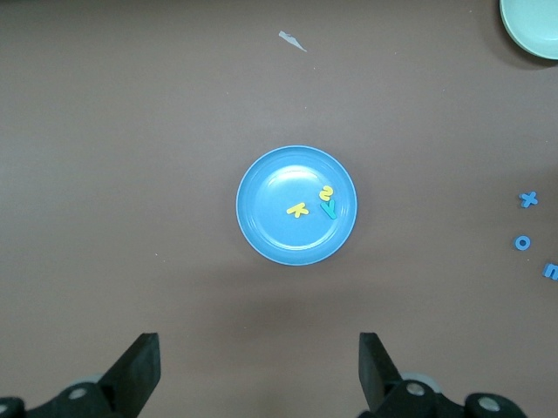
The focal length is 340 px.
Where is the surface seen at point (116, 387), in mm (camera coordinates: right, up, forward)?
(-56, -59, 114)

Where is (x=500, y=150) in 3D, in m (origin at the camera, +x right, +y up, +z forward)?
(0.370, 0.106, 0.565)

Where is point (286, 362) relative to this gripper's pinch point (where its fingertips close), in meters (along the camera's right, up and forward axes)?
(0.019, -0.204, 0.432)

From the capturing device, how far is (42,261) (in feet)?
1.94

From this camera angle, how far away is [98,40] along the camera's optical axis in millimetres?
561

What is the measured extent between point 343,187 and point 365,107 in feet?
0.46

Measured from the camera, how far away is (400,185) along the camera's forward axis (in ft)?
1.88

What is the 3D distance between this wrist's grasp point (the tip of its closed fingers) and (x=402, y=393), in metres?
0.08

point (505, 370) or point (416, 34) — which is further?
point (505, 370)

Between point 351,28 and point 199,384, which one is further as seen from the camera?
point 199,384

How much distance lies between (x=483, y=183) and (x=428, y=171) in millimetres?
96

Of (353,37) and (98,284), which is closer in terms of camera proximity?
(353,37)

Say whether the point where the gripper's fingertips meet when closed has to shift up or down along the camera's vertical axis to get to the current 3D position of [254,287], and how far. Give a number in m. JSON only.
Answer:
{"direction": "down", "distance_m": 0.068}

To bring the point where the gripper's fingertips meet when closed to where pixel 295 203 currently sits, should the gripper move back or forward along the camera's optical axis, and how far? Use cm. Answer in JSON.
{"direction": "forward", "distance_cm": 40.4}

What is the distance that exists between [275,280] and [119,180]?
32.1cm

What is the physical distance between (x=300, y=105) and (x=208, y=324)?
409mm

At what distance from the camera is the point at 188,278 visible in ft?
1.93

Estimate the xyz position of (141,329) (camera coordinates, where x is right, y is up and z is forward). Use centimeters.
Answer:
(-24.9, -20.7, 59.6)

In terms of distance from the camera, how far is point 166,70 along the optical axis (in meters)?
0.56

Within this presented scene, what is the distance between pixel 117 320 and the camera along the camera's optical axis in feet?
1.96

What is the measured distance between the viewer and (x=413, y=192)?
0.57 metres

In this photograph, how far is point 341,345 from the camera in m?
0.59

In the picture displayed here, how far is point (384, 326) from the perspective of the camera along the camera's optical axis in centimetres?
58.9

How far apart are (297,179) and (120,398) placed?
1.551ft

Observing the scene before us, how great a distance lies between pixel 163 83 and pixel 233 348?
1.555 feet
